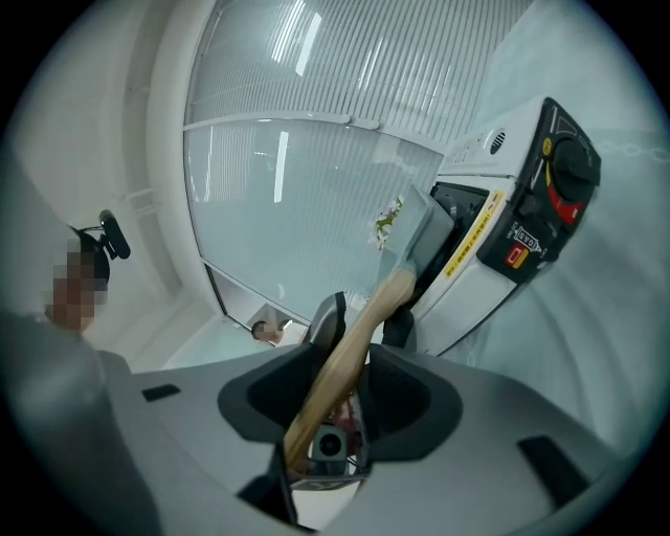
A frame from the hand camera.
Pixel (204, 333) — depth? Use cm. I'd estimate 159.3 centimetres.
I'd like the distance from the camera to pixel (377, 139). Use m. I'd estimate 0.424 metres.
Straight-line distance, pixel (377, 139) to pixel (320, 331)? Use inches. 22.5 inches
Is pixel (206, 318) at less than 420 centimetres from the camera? Yes
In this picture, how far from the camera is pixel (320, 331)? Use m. Approximately 0.125 metres.
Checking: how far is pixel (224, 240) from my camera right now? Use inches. Pixel (224, 240) sits about 38.8 inches away.
